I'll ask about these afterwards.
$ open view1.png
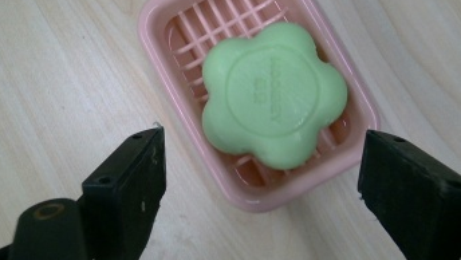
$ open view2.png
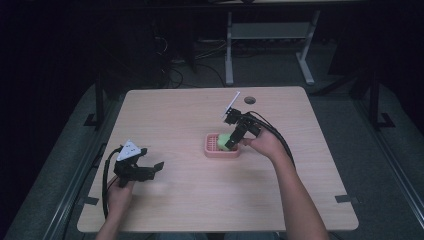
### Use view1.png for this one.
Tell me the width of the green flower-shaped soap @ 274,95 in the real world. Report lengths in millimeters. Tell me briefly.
The breadth of the green flower-shaped soap @ 274,95 is about 60 millimeters.

